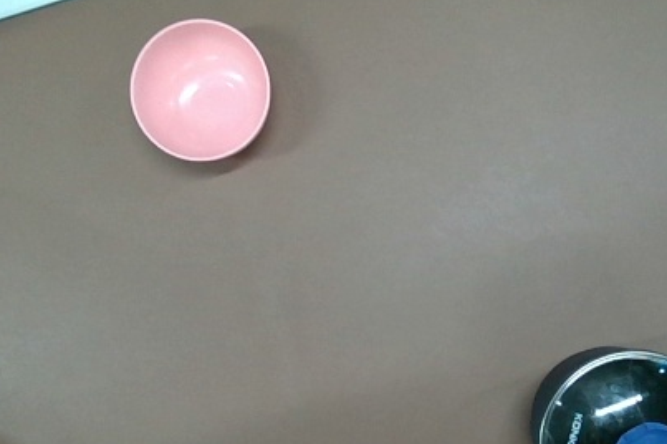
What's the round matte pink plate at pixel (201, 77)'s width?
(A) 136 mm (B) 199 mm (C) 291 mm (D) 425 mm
A

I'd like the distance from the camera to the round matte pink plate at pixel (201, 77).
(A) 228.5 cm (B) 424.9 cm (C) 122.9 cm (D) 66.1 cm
D

